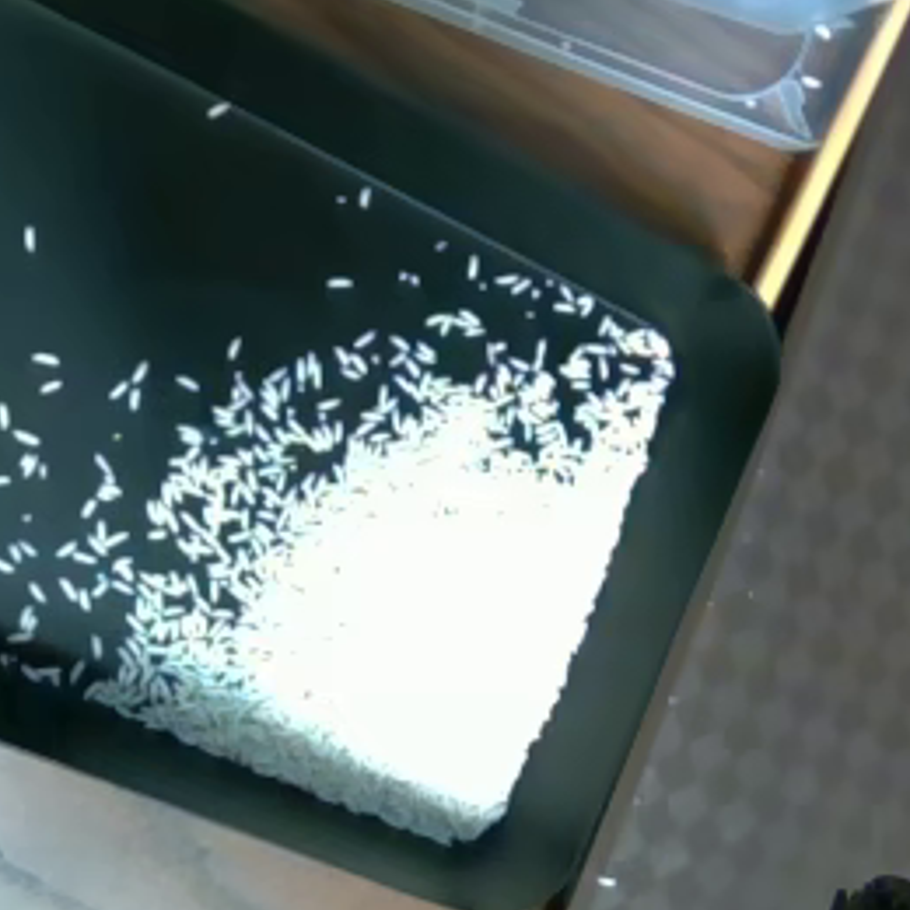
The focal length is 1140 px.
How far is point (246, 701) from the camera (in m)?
0.326
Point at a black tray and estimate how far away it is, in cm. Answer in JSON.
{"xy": [40, 47], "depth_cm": 30.3}
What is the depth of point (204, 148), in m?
0.314
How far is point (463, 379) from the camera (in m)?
0.333
